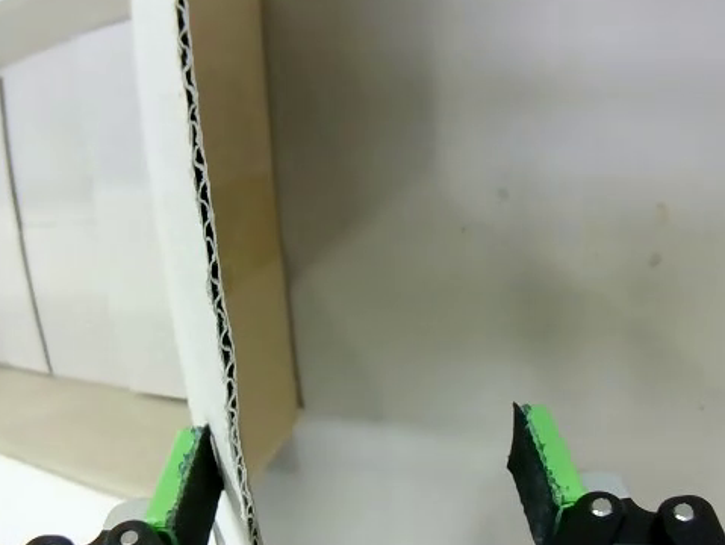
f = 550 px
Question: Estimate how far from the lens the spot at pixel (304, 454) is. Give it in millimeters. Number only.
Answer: 332

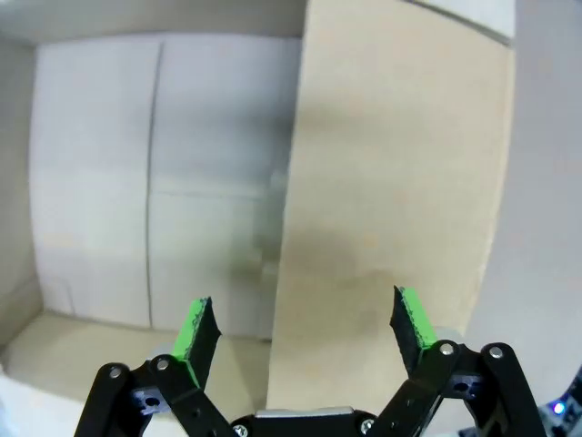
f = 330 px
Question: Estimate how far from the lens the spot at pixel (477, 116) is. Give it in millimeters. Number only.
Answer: 147

